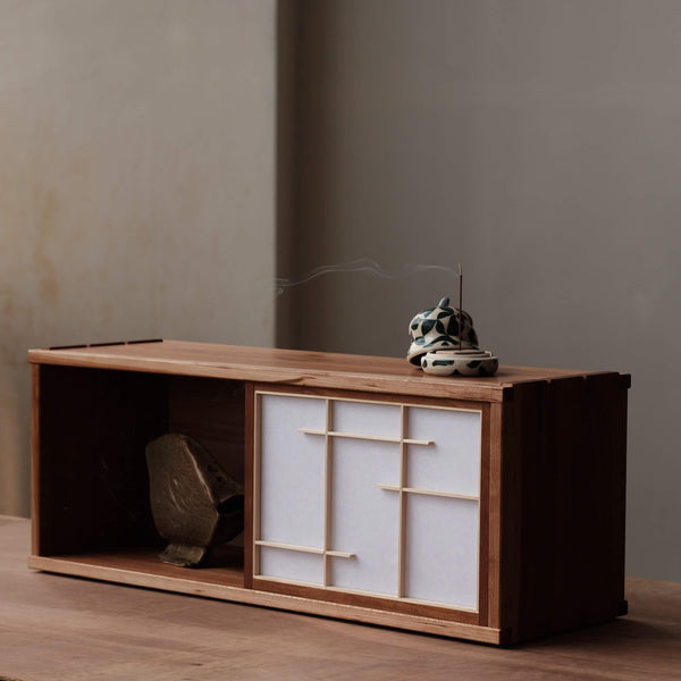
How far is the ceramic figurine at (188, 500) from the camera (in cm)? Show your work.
Opposite edges: (182, 434), (182, 567)
Physical size ≈ 22.0 cm
Size in pixels = 567 - 434 = 133 px
Focal length ≈ 2340 px
Distance = focal length · physical size / size in pixels = 2340 · 22.0 / 133 = 387.1 cm
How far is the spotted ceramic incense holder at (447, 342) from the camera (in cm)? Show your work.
Opposite edges: (406, 358), (497, 358)
Physical size ≈ 13.2 cm
Size in pixels = 497 - 406 = 91 px
Distance = focal length · physical size / size in pixels = 2340 · 13.2 / 91 = 339.4 cm
